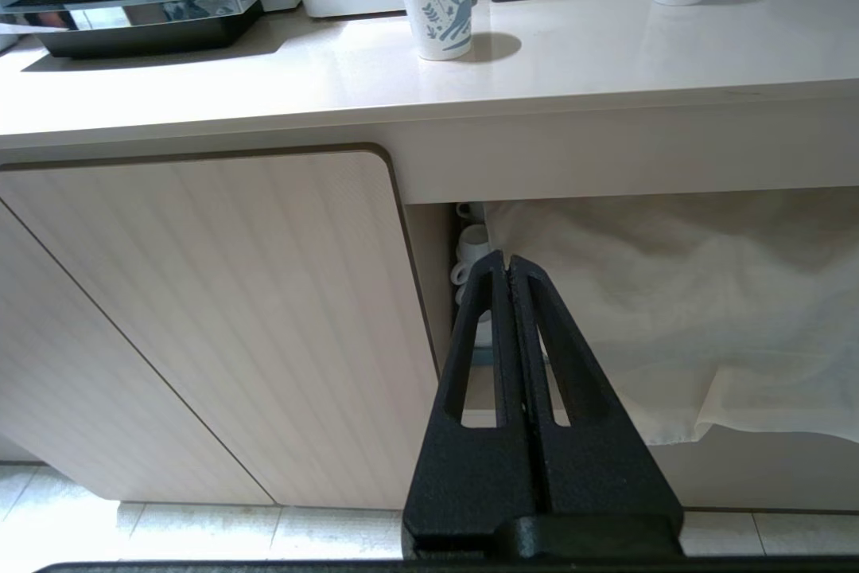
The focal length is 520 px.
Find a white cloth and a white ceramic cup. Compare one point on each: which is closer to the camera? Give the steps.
White cloth: pixel (770, 303), depth ≈ 70.4 cm
White ceramic cup: pixel (431, 30), depth ≈ 47.1 cm
Comparison: 47.1 < 70.4
Closer to the camera: white ceramic cup
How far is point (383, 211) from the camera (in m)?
0.508
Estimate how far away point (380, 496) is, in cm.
101.5
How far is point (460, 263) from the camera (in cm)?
80.6
